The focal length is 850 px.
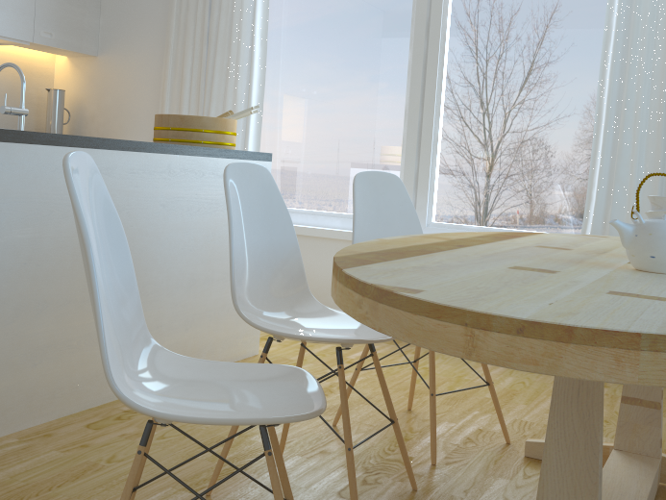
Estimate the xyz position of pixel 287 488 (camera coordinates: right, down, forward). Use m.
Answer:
(-0.10, 0.50, 1.80)

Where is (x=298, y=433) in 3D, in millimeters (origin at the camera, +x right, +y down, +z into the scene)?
(-119, 617, 2912)

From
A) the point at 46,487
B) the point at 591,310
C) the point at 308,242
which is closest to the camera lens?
the point at 591,310

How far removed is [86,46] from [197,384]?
440cm

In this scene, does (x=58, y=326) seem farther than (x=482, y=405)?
No

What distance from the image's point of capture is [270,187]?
2533 mm

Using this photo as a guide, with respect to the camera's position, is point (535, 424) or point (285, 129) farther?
point (285, 129)

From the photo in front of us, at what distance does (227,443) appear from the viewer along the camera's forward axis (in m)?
2.31

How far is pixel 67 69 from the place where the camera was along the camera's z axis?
5.78 m

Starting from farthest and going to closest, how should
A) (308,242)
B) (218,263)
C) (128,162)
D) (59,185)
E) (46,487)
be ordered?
(308,242), (218,263), (128,162), (59,185), (46,487)

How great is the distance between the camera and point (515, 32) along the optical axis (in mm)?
4552

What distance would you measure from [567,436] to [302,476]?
44.9 inches

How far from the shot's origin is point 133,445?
8.66 ft

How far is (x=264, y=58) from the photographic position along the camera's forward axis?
5083mm

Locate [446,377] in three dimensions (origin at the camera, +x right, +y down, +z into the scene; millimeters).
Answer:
(504, 568, 3894)

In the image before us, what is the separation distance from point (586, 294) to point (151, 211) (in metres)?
2.09

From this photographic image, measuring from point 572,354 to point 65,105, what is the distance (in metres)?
5.31

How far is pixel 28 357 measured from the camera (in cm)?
267

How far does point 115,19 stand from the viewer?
5572 mm

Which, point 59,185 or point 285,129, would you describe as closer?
point 59,185

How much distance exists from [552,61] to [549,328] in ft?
12.0

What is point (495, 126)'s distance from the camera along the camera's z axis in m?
4.63

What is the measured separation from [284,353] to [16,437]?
5.46ft
